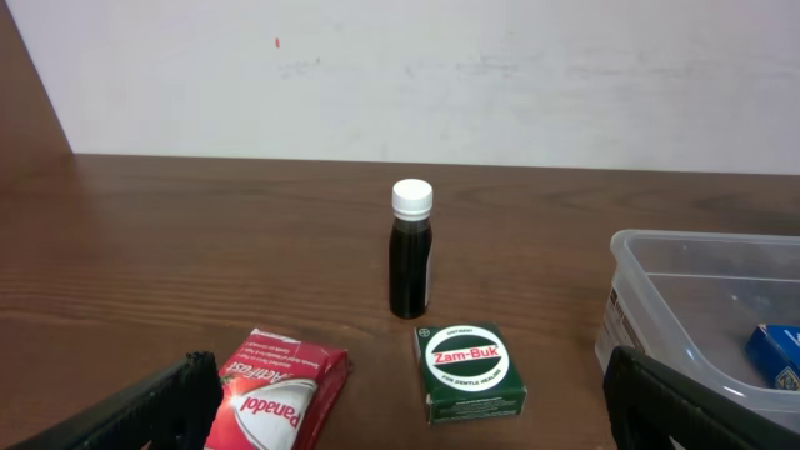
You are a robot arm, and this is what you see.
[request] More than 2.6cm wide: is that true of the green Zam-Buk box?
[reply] Yep.
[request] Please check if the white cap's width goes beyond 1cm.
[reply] Yep.
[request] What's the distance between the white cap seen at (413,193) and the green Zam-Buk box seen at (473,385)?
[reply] 13.5cm.
